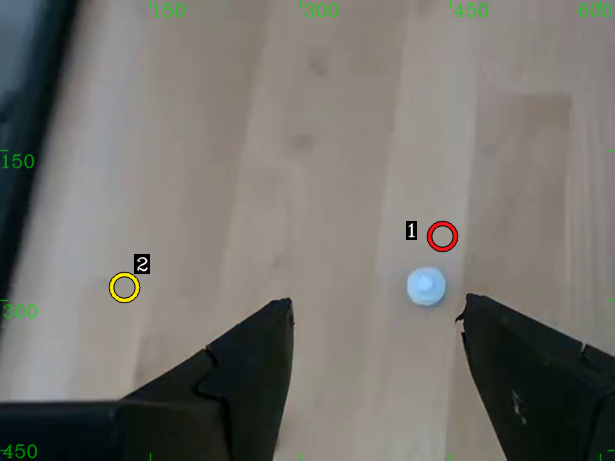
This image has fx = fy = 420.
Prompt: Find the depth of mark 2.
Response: Maybe 281 millimetres.

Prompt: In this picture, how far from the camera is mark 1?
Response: Depth: 225 millimetres.

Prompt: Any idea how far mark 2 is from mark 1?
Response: 206 millimetres or so.

